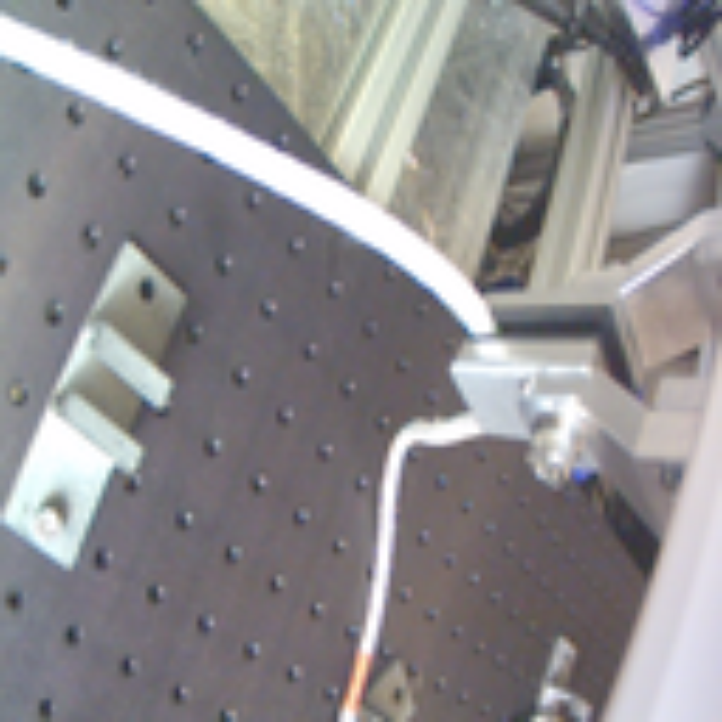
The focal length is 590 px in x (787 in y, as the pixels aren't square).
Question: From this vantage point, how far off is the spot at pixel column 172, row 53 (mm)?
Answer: Roughly 216 millimetres

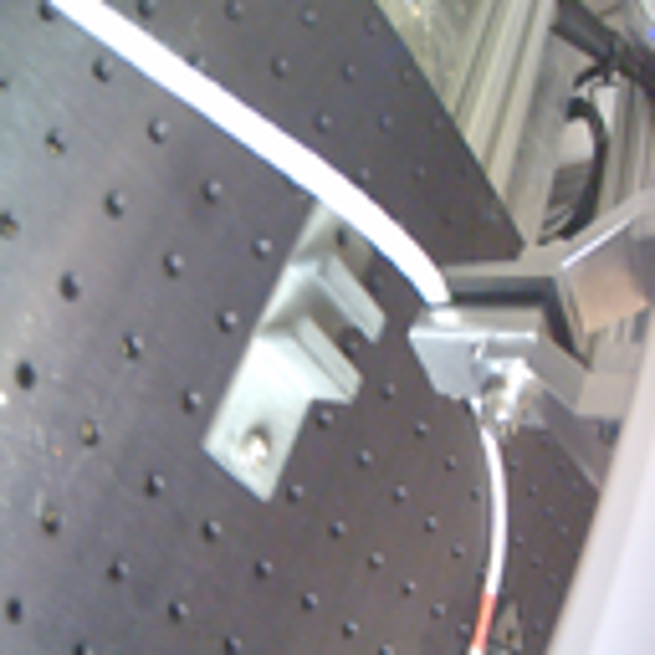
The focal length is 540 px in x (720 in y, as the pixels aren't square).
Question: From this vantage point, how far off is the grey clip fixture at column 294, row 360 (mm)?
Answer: Roughly 183 millimetres

